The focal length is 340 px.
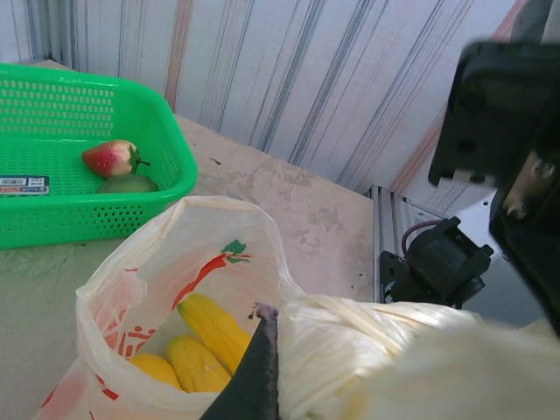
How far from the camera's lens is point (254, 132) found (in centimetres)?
72.9

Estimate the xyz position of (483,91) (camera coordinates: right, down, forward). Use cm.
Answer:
(6.9, -3.9, 11.3)

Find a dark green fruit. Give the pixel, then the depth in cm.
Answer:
(129, 184), 40.3 cm

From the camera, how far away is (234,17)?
2.004 ft

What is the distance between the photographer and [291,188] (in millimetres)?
620

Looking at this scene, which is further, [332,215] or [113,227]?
[332,215]

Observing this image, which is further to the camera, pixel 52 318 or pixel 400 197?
pixel 400 197

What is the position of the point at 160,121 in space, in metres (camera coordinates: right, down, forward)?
(-0.163, -0.122, 0.479)

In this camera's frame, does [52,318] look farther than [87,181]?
No

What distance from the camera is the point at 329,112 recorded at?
0.671 meters

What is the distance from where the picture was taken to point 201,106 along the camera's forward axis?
0.721 meters

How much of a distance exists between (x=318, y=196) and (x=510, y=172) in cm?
50.4

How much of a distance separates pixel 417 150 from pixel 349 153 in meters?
0.134

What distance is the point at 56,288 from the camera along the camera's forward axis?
0.346 meters

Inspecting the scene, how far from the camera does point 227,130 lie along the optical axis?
740mm

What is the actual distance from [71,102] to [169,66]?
25.9 centimetres

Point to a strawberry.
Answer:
(110, 157)

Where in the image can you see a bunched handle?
(367, 346)

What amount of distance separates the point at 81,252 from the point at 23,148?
0.199 metres

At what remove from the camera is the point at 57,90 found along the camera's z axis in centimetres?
46.3
